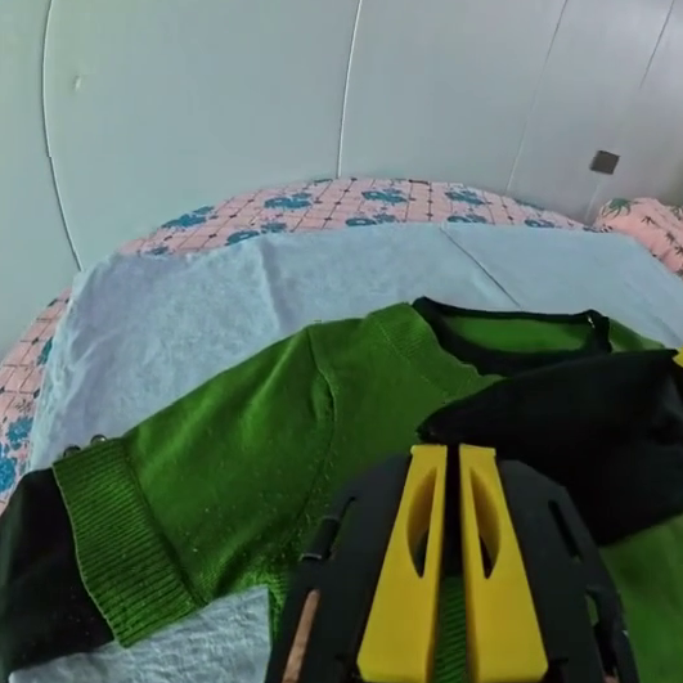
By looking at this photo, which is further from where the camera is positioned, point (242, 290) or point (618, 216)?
point (618, 216)

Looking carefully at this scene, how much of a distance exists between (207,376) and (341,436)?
0.13 m

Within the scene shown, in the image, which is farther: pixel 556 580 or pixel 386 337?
pixel 386 337

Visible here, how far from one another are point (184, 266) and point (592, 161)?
125.1 cm

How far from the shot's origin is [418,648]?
49 millimetres

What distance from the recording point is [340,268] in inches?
17.05

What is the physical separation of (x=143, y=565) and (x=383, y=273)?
0.36 metres

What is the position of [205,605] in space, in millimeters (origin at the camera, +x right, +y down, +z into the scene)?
(-85, 132, 160)

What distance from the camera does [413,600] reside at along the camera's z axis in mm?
59

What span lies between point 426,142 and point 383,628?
892mm

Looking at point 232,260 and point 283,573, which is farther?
point 232,260

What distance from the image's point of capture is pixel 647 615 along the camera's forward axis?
0.403 ft

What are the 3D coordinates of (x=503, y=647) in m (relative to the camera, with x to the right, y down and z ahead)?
(0.027, 0.054, 0.044)

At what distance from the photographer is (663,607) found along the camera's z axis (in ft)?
0.41

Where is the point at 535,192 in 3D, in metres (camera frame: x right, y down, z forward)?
(0.544, -0.492, 0.991)

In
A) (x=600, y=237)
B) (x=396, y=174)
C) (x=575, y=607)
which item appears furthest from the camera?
(x=396, y=174)

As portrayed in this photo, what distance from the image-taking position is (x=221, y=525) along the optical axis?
19.4 centimetres

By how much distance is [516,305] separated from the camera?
15.26 inches

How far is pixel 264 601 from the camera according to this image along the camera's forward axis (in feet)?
0.55

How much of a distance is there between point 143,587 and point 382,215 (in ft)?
1.84

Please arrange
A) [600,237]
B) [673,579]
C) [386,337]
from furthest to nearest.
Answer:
[600,237] > [386,337] > [673,579]

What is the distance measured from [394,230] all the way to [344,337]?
26.2cm

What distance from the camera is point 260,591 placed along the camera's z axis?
0.17 meters
